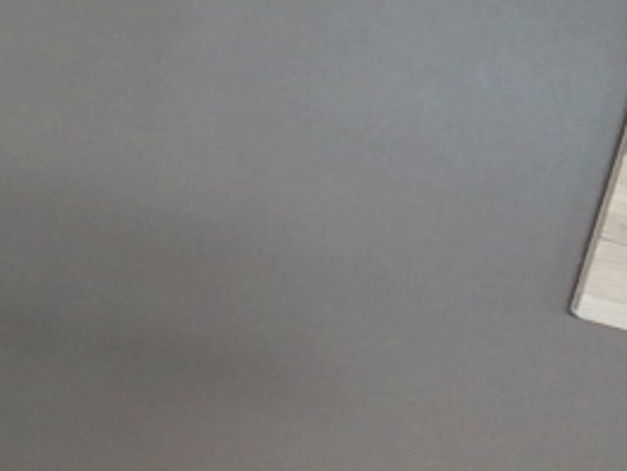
Q: How far does the spot at pixel (x=568, y=362) lie from the point of view of this shot in cm?
A: 63.3 cm
Q: How far does the spot at pixel (x=422, y=144) lie from the point of view of this shot in cm?
A: 61.8 cm
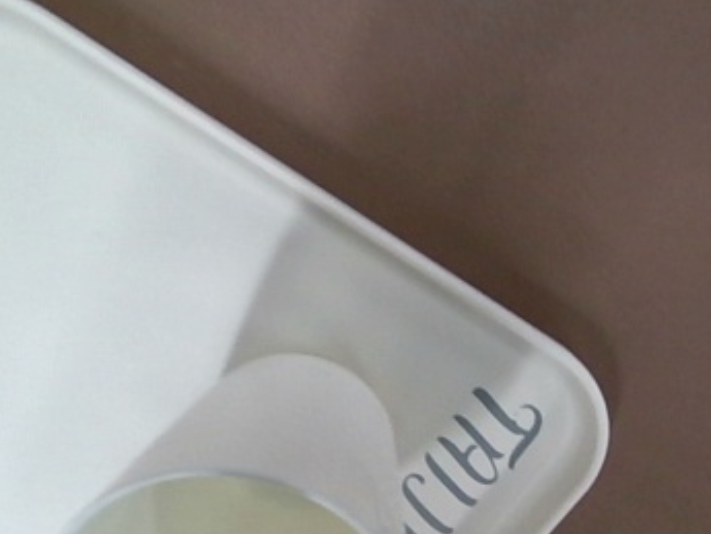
Q: How far does the spot at pixel (x=452, y=153) lie from the point of view of this shot in cm?
A: 21.7 cm
Q: How far does the spot at pixel (x=565, y=132) lie from the point of view of this shot in cm?
A: 21.2 cm
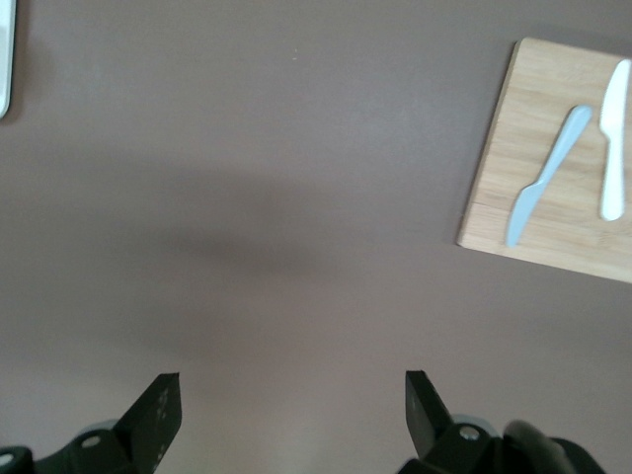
Q: How far does the spot at pixel (x=360, y=307) lie from the point of view of this shot in cm?
A: 49.6 cm
Q: How far does the spot at pixel (x=177, y=437) lie from the point of view of this shot in cm?
A: 54.9 cm
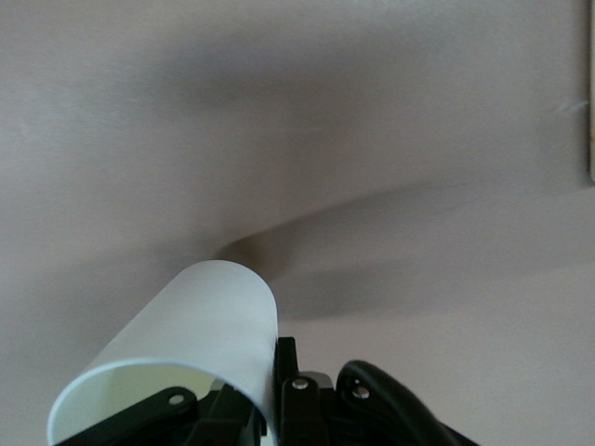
Q: How far does the spot at pixel (x=387, y=400) lie from the point of view of this shot in cm?
A: 9.6 cm
Q: How far does the spot at pixel (x=80, y=55) lie from the point of view of this shot in cm?
A: 14.8 cm
